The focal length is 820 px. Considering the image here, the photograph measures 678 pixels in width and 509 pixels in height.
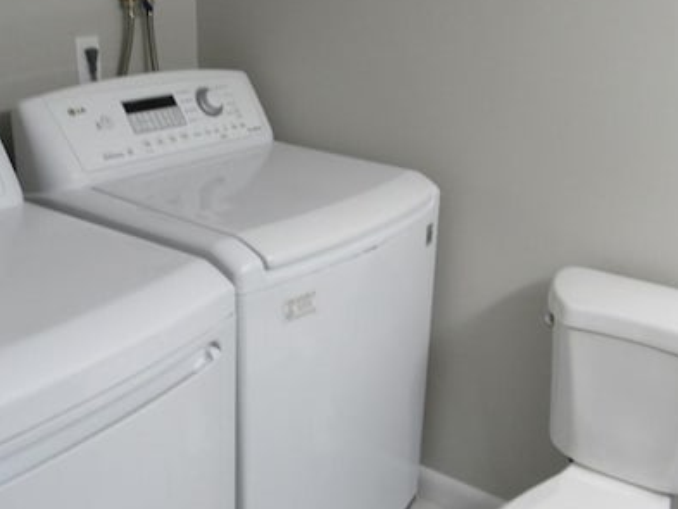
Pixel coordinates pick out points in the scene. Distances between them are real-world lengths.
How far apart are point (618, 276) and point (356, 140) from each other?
0.71 metres

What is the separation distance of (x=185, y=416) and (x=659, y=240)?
1009 mm

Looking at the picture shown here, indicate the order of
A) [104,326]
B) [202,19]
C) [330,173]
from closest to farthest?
[104,326], [330,173], [202,19]

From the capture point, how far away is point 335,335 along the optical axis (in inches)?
60.7

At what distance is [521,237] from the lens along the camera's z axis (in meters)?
1.81

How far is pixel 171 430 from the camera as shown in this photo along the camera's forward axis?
3.99 feet

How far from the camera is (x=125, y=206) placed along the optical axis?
1530mm

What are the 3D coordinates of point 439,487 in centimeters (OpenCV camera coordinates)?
(27, 62, 214)

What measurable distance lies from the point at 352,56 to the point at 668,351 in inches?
38.7

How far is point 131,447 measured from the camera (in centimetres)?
115

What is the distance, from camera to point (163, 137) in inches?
70.6

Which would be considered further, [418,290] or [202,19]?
[202,19]

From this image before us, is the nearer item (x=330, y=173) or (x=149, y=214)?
(x=149, y=214)

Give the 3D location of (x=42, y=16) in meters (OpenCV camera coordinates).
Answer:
(-0.62, -0.50, 1.79)

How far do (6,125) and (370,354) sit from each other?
2.95 ft

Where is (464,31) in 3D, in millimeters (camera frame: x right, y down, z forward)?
(273, -482, 1754)

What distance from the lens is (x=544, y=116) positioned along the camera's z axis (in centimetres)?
171

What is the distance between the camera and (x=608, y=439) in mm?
1587

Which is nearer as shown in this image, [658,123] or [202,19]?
[658,123]

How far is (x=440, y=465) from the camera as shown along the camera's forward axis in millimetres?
2129

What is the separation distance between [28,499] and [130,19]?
1286 mm

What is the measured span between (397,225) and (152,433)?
66cm

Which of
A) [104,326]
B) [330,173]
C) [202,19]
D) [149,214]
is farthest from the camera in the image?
[202,19]
